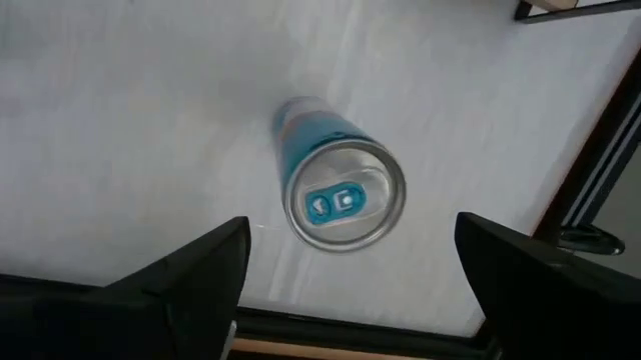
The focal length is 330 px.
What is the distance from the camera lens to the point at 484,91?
272mm

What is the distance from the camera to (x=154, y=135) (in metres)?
0.24

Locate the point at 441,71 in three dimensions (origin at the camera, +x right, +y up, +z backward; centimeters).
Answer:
(9.9, 8.8, -26.0)

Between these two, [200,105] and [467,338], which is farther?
[467,338]

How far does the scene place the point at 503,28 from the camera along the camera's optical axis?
0.26 metres

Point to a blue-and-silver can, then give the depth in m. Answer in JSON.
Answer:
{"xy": [341, 195], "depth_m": 0.134}

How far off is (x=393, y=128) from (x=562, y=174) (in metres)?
0.19

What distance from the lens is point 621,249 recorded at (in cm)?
31.8

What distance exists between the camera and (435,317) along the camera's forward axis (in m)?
0.35

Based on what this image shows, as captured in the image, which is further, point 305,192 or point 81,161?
point 81,161

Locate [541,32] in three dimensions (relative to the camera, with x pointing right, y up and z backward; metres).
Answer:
(0.183, 0.121, -0.263)

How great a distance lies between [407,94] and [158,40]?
0.615 ft

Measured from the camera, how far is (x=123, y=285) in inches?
2.40

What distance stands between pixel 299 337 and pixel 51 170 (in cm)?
25.1

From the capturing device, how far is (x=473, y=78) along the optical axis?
0.875ft

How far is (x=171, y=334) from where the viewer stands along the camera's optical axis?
6.3cm

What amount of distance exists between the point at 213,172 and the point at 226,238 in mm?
181

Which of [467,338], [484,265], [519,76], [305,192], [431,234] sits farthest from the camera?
[467,338]
